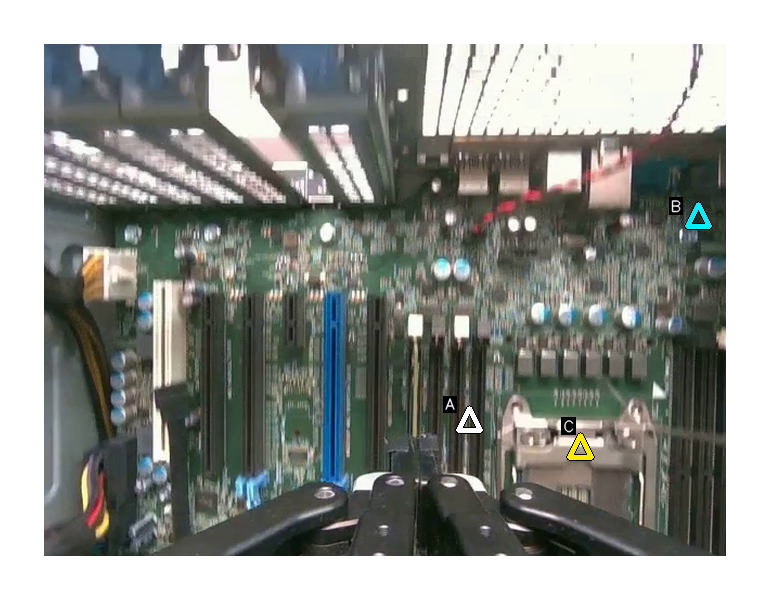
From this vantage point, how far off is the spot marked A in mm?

Measured from the camera, the spot marked A is 204 mm away.

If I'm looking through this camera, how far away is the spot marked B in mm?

The distance from the camera to the spot marked B comes out to 199 mm.

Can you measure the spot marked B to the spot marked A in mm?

From the spot marked B to the spot marked A it is 145 mm.

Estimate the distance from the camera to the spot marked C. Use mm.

The range from the camera to the spot marked C is 197 mm.

